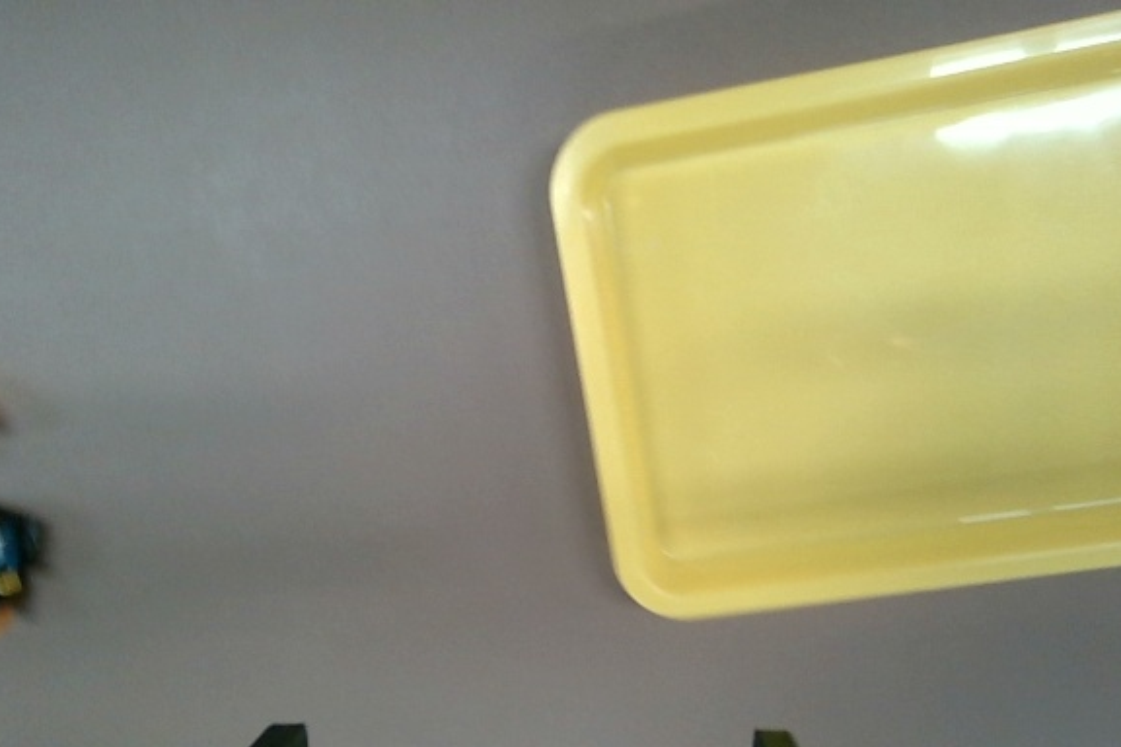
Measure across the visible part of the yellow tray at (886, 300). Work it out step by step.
Physical size ≈ 26.4 cm
Edge pixels: (873, 63), (939, 586)
Apparent size = √((939 − 873)² + (586 − 63)²) = 527 px
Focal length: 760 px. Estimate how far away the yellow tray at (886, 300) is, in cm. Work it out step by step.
Distance = focal length × physical size / apparent size = 760 × 26.4 / 527 = 38.1 cm
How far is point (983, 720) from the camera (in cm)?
45.7
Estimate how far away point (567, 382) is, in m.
0.415
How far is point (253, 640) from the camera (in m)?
0.480
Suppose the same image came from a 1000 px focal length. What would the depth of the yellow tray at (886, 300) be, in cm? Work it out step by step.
Distance = focal length × physical size / apparent size = 1000 × 26.4 / 527 = 50.1 cm
